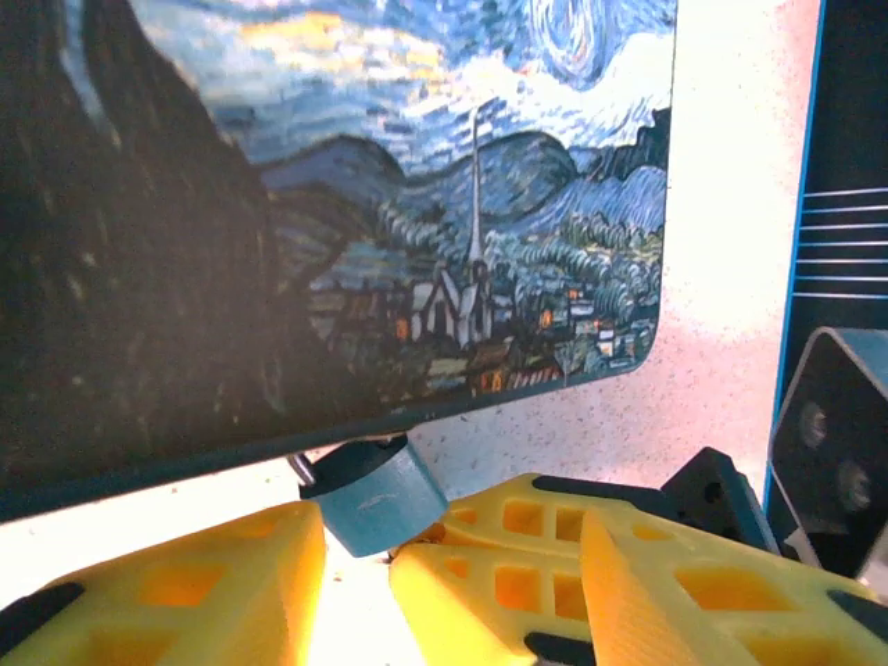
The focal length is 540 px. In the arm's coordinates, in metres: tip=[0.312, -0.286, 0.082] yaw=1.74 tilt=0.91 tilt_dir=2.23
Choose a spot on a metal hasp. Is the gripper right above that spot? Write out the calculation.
Metal hasp: at (378, 493)
Spot straight below the gripper: (367, 495)
Offset right in the picture ≈ 0.003 m
Offset up in the picture ≈ -0.001 m
Picture right, in the arm's axes = (cos(yaw), sin(yaw)) = (cos(1.74), sin(1.74)) = (-0.168, 0.986)
Picture up, in the arm's axes = (-sin(yaw), cos(yaw)) = (-0.986, -0.168)
Move = offset right * picture right + offset up * picture up = 0.003 * (-0.168, 0.986) + (-0.001) * (-0.986, -0.168) = (0.000, 0.003) m
Goal = tip + move = (0.312, -0.286) + (0.000, 0.003) = (0.312, -0.283) m
Length of the move = sqrt(0.000^2 + 0.003^2) = 0.003 m
Lined up (within 0.02 m)? 0.003 < 0.02, so yes
